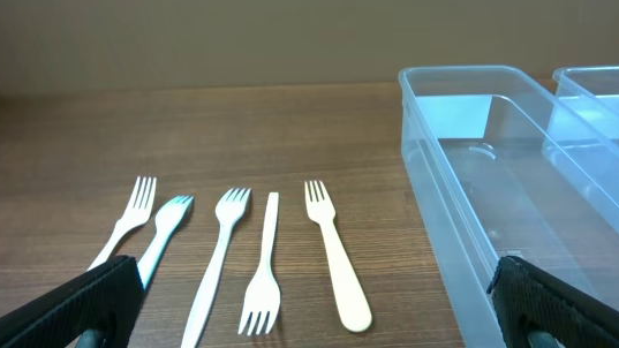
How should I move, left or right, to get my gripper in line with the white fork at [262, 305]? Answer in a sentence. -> Relative to the end effector, the white fork at [262, 305] falls on the left.
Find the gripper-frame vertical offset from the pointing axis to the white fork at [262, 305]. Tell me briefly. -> Go 157 mm down.
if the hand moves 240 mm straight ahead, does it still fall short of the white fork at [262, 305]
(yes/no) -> No.
